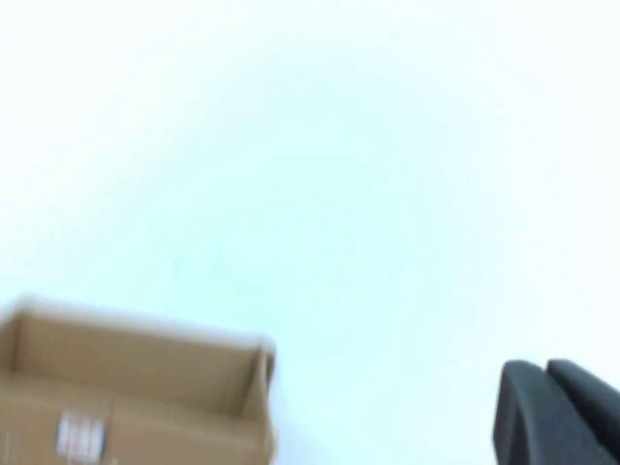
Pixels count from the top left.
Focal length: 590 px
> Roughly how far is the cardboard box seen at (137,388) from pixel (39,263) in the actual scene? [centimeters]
about 16.7 cm
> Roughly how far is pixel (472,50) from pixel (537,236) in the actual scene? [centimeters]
about 19.8 cm
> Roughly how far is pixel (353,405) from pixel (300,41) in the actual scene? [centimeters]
about 38.9 cm
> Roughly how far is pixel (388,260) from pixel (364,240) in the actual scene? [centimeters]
about 3.3 cm
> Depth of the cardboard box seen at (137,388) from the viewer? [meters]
about 0.637 m
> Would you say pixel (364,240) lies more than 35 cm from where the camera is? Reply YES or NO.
YES
